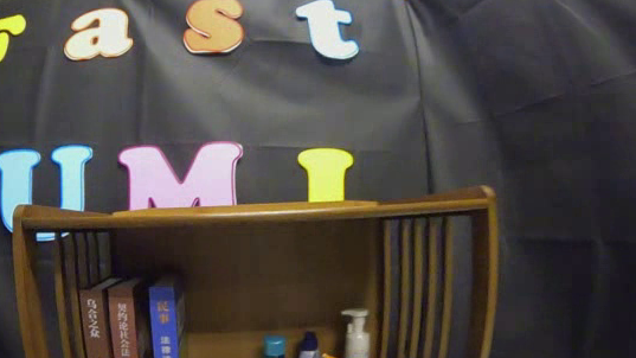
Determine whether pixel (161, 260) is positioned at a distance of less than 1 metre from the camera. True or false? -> True
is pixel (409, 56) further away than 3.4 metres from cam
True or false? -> False
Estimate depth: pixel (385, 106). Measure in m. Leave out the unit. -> 1.30
